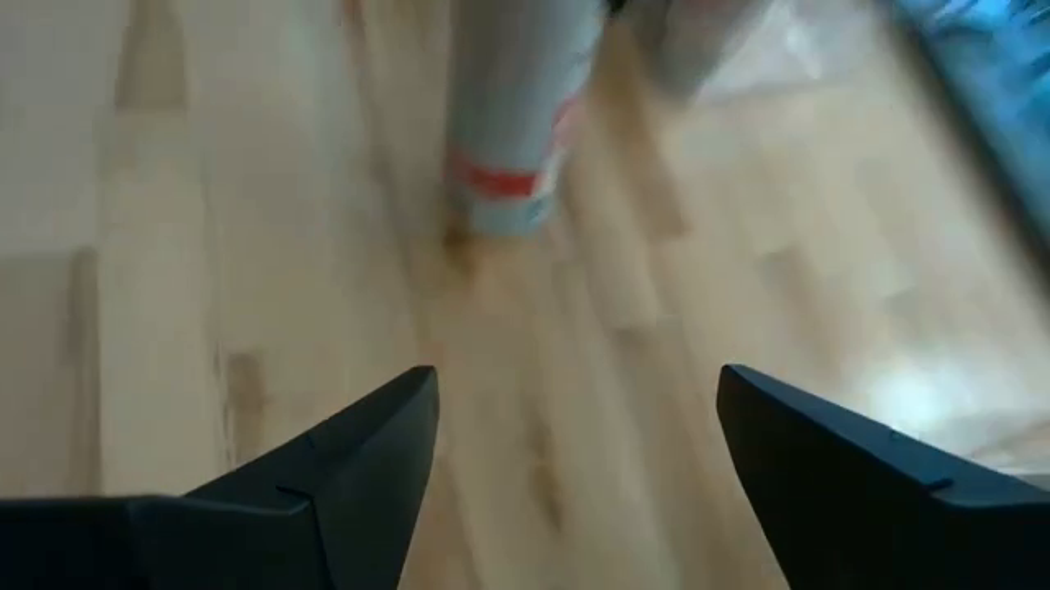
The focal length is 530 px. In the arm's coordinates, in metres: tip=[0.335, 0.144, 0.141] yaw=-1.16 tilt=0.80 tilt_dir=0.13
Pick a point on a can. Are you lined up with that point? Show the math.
Can: at (522, 40)
Going straight down, the gripper lands at: (469, 460)
Offset right in the image ≈ -0.007 m (measured parallel to the ground, though from here the point appears right of the landing spot)
Offset up in the image ≈ 0.133 m
Image right, in the arm's axes = (cos(yaw), sin(yaw)) = (cos(-1.16), sin(-1.16)) = (0.399, -0.917)
Image up, in the arm's axes = (-sin(yaw), cos(yaw)) = (0.917, 0.399)
Move = offset right · image right + offset up · image up = -0.007 · (0.399, -0.917) + 0.133 · (0.917, 0.399) = (0.119, 0.059) m
New position = tip + move = (0.335, 0.144) + (0.119, 0.059) = (0.454, 0.203) m
Length of the move = √(0.119² + 0.059²) = 0.133 m
Lined up (within 0.02 m)? 0.133 ≥ 0.02, so no
